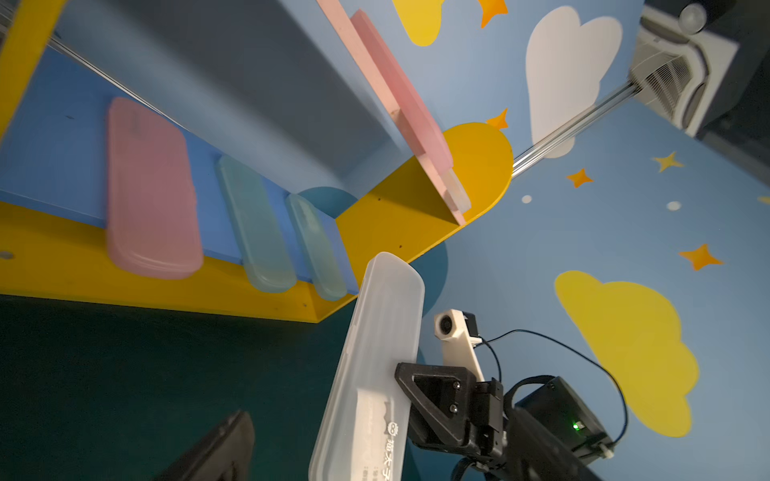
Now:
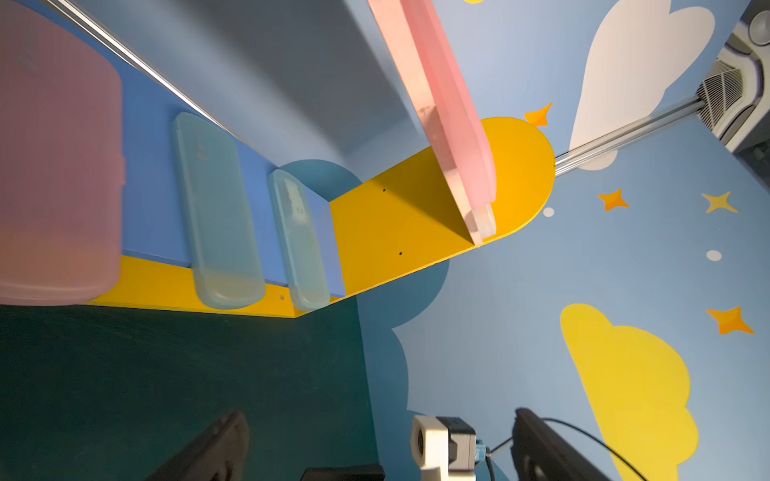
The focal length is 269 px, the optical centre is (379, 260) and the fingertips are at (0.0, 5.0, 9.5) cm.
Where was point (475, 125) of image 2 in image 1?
[426, 114]
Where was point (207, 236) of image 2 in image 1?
[251, 237]
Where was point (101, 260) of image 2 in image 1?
[191, 247]
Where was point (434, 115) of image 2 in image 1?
[401, 115]
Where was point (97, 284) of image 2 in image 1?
[190, 263]
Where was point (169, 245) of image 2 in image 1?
[227, 246]
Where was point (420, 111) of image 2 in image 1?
[391, 115]
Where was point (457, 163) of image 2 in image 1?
[424, 146]
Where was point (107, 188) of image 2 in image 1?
[189, 203]
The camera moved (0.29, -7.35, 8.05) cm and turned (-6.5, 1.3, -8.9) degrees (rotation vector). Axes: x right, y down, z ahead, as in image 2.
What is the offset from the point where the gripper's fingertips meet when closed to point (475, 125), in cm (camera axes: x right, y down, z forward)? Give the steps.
Same point in image 1: (426, 114)
Lens distortion: small, but non-square pixels can throw off triangulation
Estimated depth ≈ 16.4 cm
Right of the camera ≈ 5.8 cm
Down from the camera ≈ -7.7 cm
From the fingertips = (right, down, depth) − fingertips = (5.8, -7.7, 16.4) − (0.0, 5.0, 9.5) = (5.8, -12.7, 6.9) cm
Would the fingertips close on that exact spot? no
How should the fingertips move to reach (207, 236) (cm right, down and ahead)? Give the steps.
Same point in image 1: (251, 237)
Lens distortion: small
Without the rotation = (251, 237) rotated by (6.5, -1.3, 8.9) degrees = (248, 185)
Parallax in y = 185 − 236 = -51 px
Pixels from centre = 185 − 260 = -75 px
Depth = (focal length × move down − pixels from centre × move ahead) / parallax = (269 × (-7.35) − (-75) × 8.05) / (-51) = (-1977.15 − (-603.75)) / (-51) = -1373.4 / (-51) = 26.9 cm
Right of the camera = (x − centre x) × depth / focal length = (207 − 379) × 26.9 / 269 = -17.2 cm
Down from the camera = (y − centre y) × depth / focal length = (236 − 260) × 26.9 / 269 = -2.4 cm
From the fingertips = (right, down, depth) − fingertips = (-17.2, -2.4, 26.9) − (0.0, 5.0, 9.5) = (-17.2, -7.4, 17.4) cm
Would the fingertips close on that exact spot? no
